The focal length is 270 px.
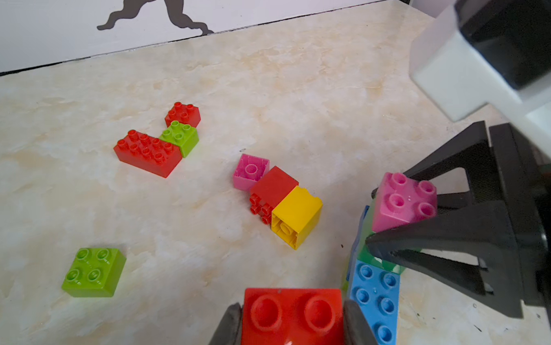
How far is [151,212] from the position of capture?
281 mm

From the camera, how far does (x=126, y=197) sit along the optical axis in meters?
0.291

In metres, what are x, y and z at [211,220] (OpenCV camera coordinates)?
(-0.063, 0.045, 0.278)

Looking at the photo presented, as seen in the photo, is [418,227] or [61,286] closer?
[418,227]

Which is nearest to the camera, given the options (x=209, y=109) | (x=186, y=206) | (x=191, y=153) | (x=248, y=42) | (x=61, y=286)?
(x=61, y=286)

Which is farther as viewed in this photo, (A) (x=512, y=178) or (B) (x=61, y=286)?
(B) (x=61, y=286)

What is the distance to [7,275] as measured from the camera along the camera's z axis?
0.790 feet

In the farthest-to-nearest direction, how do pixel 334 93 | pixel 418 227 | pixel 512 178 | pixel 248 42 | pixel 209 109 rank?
pixel 248 42
pixel 334 93
pixel 209 109
pixel 418 227
pixel 512 178

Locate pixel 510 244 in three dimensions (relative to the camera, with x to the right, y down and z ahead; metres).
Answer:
(0.095, 0.027, 0.107)

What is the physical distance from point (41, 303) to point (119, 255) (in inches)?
2.52

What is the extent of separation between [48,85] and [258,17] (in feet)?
1.328

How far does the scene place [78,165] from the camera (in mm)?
315

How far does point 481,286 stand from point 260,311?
132 millimetres

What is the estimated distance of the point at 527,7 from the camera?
2.80 inches

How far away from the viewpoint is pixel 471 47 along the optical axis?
8.2 cm

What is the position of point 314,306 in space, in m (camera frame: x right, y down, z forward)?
(0.012, 0.038, 0.084)

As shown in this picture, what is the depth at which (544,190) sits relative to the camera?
0.365 feet

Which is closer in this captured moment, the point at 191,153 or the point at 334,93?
the point at 191,153

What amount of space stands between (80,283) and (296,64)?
1.319 feet

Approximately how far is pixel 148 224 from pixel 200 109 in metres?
0.173

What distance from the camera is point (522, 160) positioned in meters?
0.125

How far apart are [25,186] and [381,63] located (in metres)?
0.528

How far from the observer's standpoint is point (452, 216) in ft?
0.435
